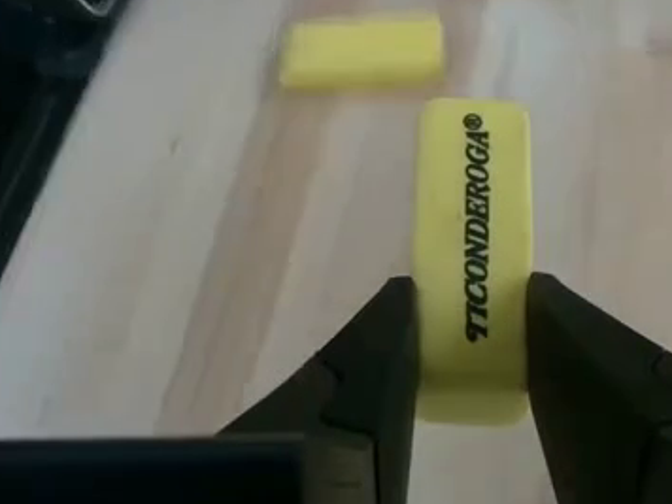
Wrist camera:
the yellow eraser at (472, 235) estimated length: 57 millimetres.
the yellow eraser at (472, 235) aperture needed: 20 millimetres.
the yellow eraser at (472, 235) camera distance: 105 millimetres.
